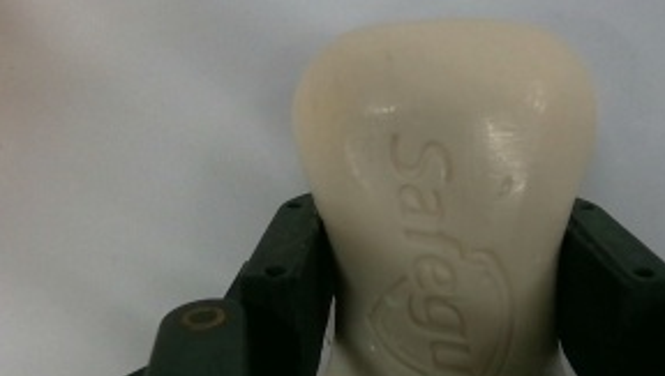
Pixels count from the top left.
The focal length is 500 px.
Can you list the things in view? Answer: Soap bar, dark gripper fingers, pale surface
depth of point (245, 70)
Give it in cm. Return JSON. Answer: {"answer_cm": 11}
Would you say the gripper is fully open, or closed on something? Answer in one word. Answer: Closed
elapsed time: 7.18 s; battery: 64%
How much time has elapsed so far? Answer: The elapsed time is 7.18 seconds.
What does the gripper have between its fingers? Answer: A cream bar of soap
